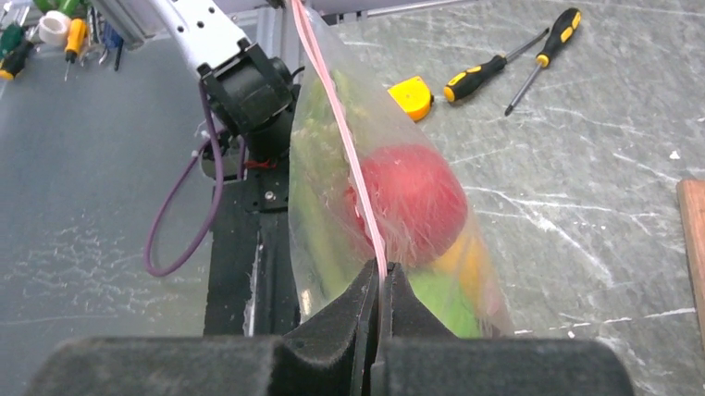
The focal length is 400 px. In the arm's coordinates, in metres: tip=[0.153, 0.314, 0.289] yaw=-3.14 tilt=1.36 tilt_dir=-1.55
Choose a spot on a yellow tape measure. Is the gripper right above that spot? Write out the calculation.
Yellow tape measure: pixel (413, 94)
Spot straight below the gripper: (421, 370)
Error right in the image ≈ -0.002 m
Error up in the image ≈ 0.339 m
Image right, in the arm's axes = (cos(yaw), sin(yaw)) = (cos(-3.14), sin(-3.14)) = (-1.000, -0.002)
Image up, in the arm's axes = (-sin(yaw), cos(yaw)) = (0.002, -1.000)
Move = error right × image right + error up × image up = -0.002 × (-1.000, -0.002) + 0.339 × (0.002, -1.000) = (0.003, -0.339) m
New position = tip + move = (0.153, 0.314) + (0.003, -0.339) = (0.156, -0.025) m
Length of the move = √(0.003² + (-0.339)²) = 0.339 m
Lined up (within 0.02 m)? 0.339 ≥ 0.02, so no
